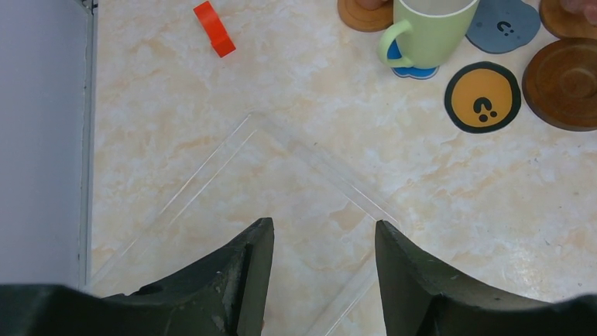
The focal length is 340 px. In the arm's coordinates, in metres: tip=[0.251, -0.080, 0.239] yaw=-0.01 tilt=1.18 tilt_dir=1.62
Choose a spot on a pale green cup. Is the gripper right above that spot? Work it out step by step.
Pale green cup: pixel (428, 29)
Where the gripper would land: (354, 265)
Offset right in the image ≈ 0.084 m
Offset up in the image ≈ 0.213 m
Image right, in the arm's axes = (cos(yaw), sin(yaw)) = (cos(-0.01), sin(-0.01)) = (1.000, -0.010)
Image up, in the arm's axes = (-sin(yaw), cos(yaw)) = (0.010, 1.000)
Move = offset right × image right + offset up × image up = 0.084 × (1.000, -0.010) + 0.213 × (0.010, 1.000) = (0.086, 0.212) m
Goal = tip + move = (0.251, -0.080) + (0.086, 0.212) = (0.337, 0.132) m
Distance to move = √(0.086² + 0.212²) = 0.229 m
Lined up (within 0.02 m)? 0.229 ≥ 0.02, so no
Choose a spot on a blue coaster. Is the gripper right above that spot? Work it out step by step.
Blue coaster: pixel (421, 73)
Where the gripper would land: (354, 265)
Offset right in the image ≈ 0.089 m
Offset up in the image ≈ 0.223 m
Image right, in the arm's axes = (cos(yaw), sin(yaw)) = (cos(-0.01), sin(-0.01)) = (1.000, -0.010)
Image up, in the arm's axes = (-sin(yaw), cos(yaw)) = (0.010, 1.000)
Move = offset right × image right + offset up × image up = 0.089 × (1.000, -0.010) + 0.223 × (0.010, 1.000) = (0.091, 0.222) m
Goal = tip + move = (0.251, -0.080) + (0.091, 0.222) = (0.342, 0.142) m
Distance to move = √(0.091² + 0.222²) = 0.240 m
Lined up (within 0.02 m)? 0.240 ≥ 0.02, so no
